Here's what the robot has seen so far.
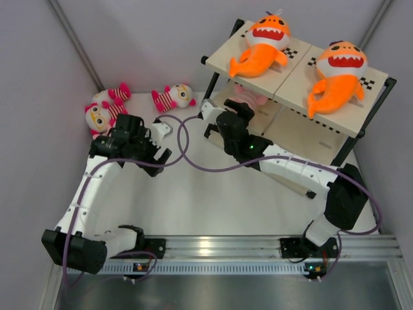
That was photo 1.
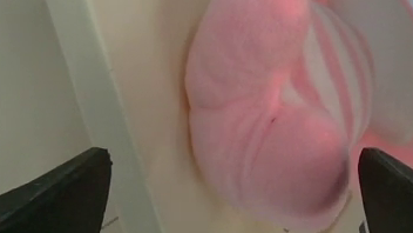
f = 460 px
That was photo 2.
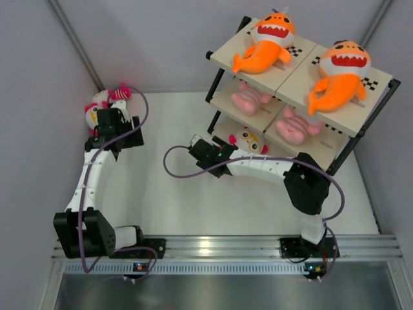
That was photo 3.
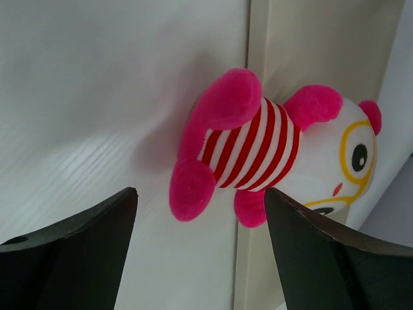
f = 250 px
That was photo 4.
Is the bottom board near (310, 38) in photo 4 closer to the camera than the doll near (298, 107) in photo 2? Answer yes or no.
No

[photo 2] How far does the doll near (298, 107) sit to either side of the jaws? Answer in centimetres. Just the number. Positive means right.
+2.2

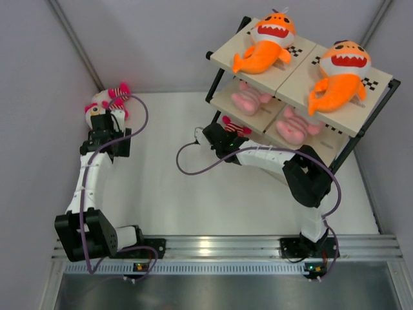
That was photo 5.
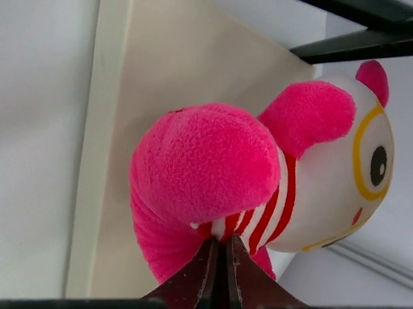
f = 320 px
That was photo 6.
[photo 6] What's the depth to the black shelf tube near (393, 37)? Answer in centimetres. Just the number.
17.3

